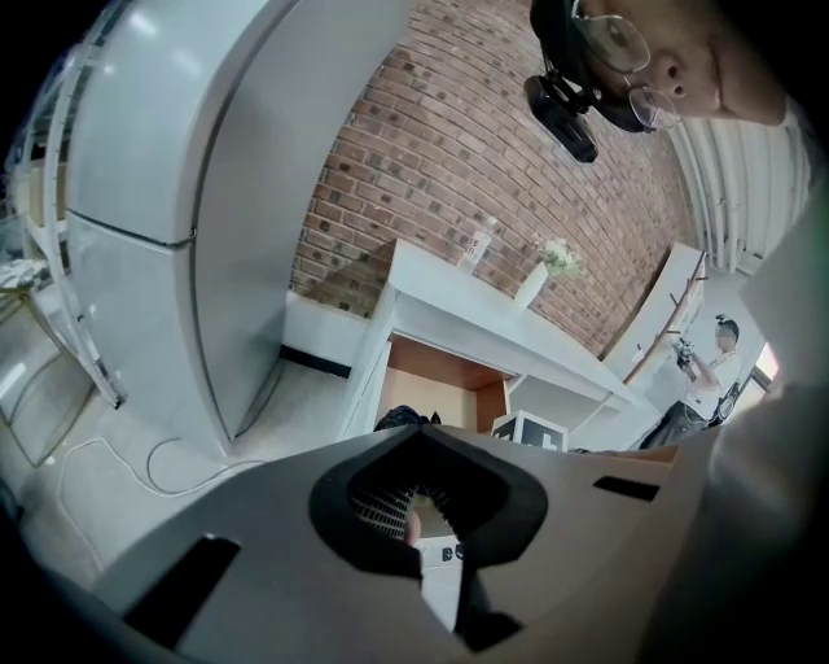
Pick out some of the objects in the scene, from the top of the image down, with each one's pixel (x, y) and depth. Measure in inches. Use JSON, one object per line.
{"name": "white flower bouquet", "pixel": [557, 257], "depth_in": 24.6}
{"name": "white vase", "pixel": [534, 283], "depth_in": 27.7}
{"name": "white cabinet", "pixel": [437, 322], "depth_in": 11.5}

